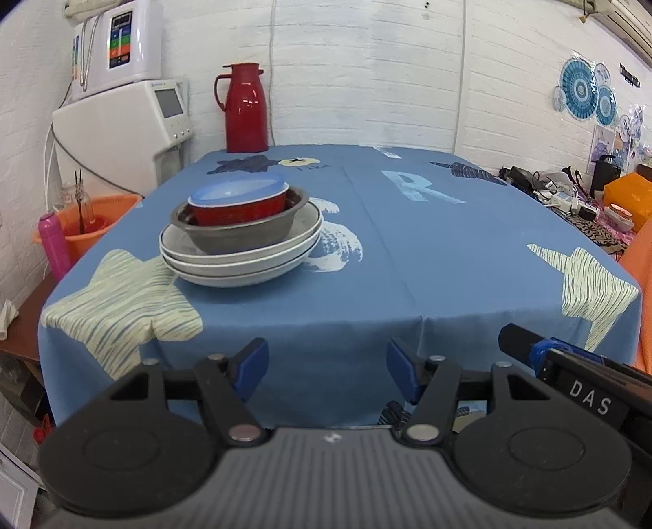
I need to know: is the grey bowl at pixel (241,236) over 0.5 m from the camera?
No.
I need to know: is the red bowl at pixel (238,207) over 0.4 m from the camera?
No.
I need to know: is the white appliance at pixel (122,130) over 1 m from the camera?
No.
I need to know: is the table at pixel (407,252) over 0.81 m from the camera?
No.
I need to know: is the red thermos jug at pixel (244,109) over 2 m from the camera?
No.
